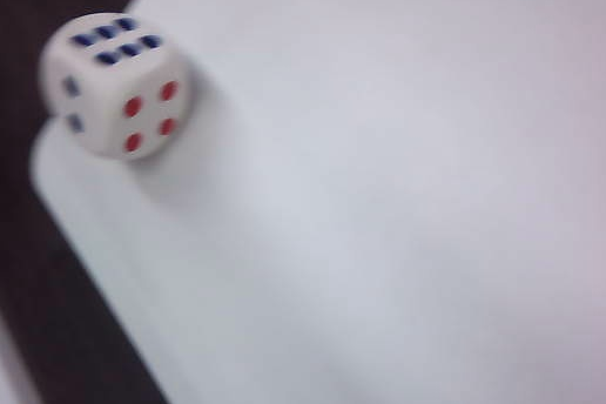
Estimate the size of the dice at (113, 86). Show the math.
Real size ≈ 10.1 cm
Opposite edges: (70, 130), (163, 37)
Size in the image = sqrt((163 - 70)^2 + (130 - 37)^2) = 132 px
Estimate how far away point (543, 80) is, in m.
0.321
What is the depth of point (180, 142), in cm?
45.6
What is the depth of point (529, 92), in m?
0.324
